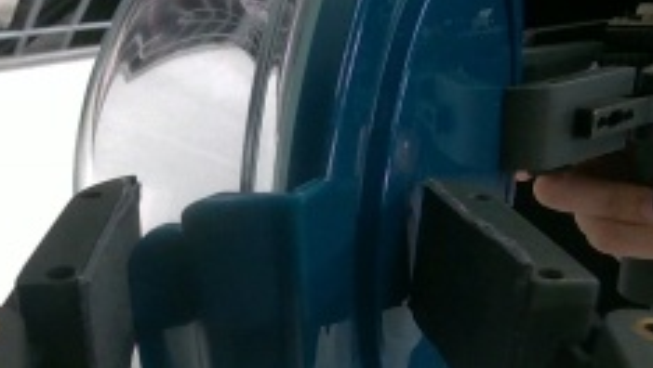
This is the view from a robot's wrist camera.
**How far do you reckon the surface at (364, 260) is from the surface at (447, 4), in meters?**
0.063 m

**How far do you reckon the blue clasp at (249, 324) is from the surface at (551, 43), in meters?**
0.223 m

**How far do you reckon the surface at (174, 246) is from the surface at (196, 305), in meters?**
0.010 m

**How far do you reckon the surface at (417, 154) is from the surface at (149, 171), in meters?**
0.062 m

